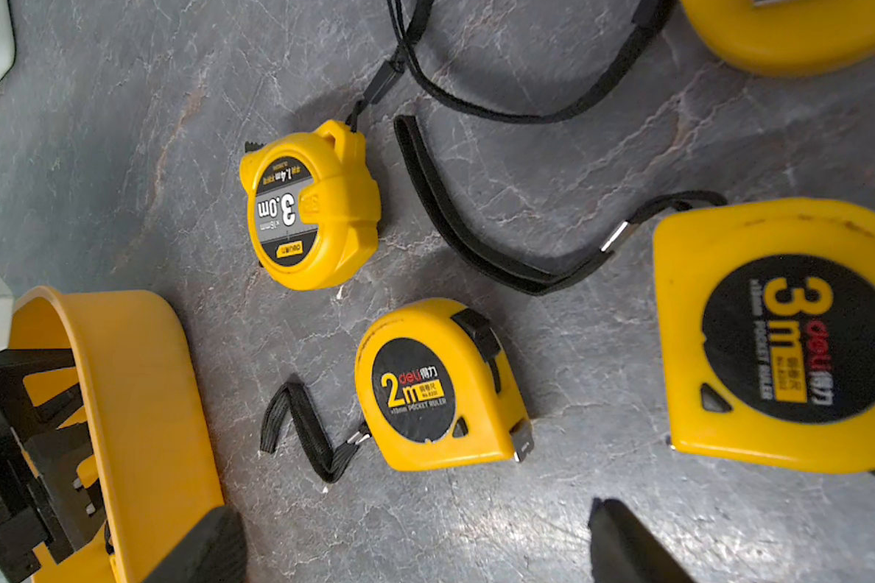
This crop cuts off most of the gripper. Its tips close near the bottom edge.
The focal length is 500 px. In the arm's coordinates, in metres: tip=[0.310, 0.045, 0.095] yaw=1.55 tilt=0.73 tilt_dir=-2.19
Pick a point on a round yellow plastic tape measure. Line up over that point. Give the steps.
Round yellow plastic tape measure: at (316, 208)
Going straight down, the gripper lands at: (571, 407)
Gap right in the image ≈ -0.084 m
Gap up in the image ≈ 0.062 m
Image right, in the arm's axes = (cos(yaw), sin(yaw)) = (cos(1.55), sin(1.55)) = (0.021, 1.000)
Image up, in the arm's axes = (-sin(yaw), cos(yaw)) = (-1.000, 0.021)
Move = gap right * image right + gap up * image up = -0.084 * (0.021, 1.000) + 0.062 * (-1.000, 0.021) = (-0.064, -0.083) m
New position = tip + move = (0.310, 0.045) + (-0.064, -0.083) = (0.246, -0.038) m
Distance to move = sqrt((-0.064)^2 + (-0.083)^2) = 0.105 m
Lined up before the move (within 0.02 m)? 0.105 >= 0.02, so no
